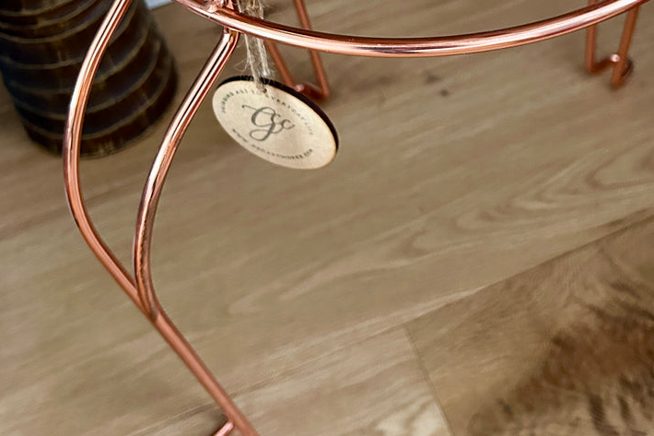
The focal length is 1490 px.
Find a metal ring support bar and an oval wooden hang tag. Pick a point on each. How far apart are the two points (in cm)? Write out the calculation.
Metal ring support bar: at (472, 38), depth ≈ 52.8 cm
Oval wooden hang tag: at (274, 123), depth ≈ 60.5 cm
Gap in the image plane ≈ 8.5 cm
Depth gap = 60.5 - 52.8 = 7.7 cm
Straight-line distance = sqrt(gap in the image plane^2 + depth gap^2) = sqrt(8.5^2 + 7.7^2) = 11.5 cm
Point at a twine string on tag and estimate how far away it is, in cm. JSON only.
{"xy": [251, 9], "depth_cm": 59.8}
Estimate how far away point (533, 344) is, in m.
0.77
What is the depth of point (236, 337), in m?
0.80
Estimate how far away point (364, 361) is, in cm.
77.8
